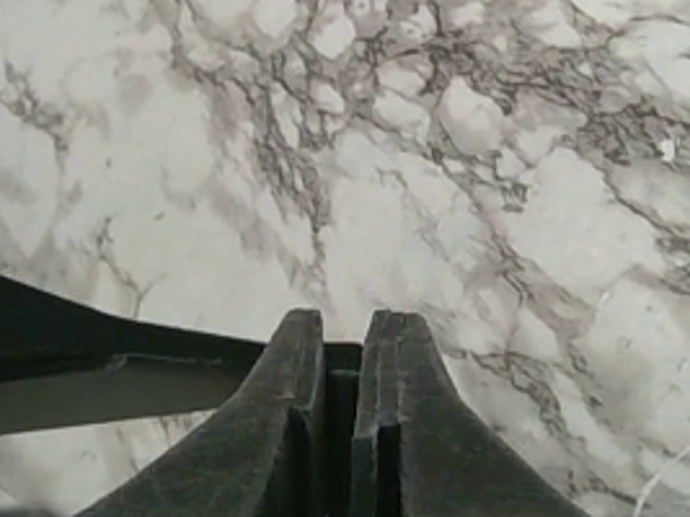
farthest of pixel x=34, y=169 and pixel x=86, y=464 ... pixel x=34, y=169
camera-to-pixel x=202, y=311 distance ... 447 mm
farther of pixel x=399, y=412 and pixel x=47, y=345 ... pixel x=47, y=345
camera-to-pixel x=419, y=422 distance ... 98 mm
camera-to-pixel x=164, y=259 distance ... 472 mm
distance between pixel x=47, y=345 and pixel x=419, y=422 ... 83 mm
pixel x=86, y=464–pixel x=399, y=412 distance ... 384 mm
